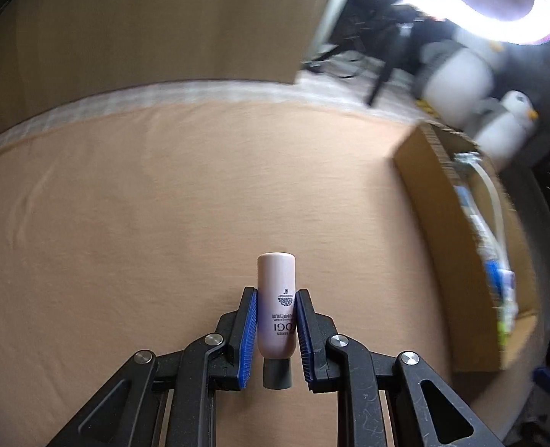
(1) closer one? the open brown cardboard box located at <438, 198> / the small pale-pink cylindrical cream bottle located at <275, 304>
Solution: The small pale-pink cylindrical cream bottle
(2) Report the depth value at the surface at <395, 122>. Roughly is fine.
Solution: Around 300 millimeters
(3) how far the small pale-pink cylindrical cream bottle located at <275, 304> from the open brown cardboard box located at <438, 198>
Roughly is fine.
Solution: Around 183 millimeters
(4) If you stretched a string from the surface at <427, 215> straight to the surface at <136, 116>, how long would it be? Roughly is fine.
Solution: Around 309 millimeters
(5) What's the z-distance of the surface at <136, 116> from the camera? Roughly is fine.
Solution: Around 190 millimeters
